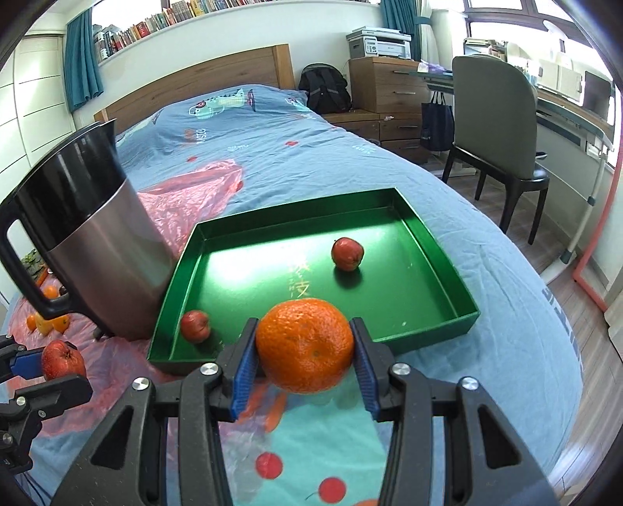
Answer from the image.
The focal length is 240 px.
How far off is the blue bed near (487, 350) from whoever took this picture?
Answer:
~153 millimetres
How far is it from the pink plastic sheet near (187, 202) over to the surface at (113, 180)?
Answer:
~271 millimetres
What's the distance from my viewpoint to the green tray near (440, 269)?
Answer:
~222 millimetres
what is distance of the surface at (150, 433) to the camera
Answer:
~47 millimetres
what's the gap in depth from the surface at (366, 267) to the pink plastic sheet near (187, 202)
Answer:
~172 millimetres
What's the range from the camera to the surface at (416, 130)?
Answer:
~1445 millimetres
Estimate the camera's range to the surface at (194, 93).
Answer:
~1240 millimetres
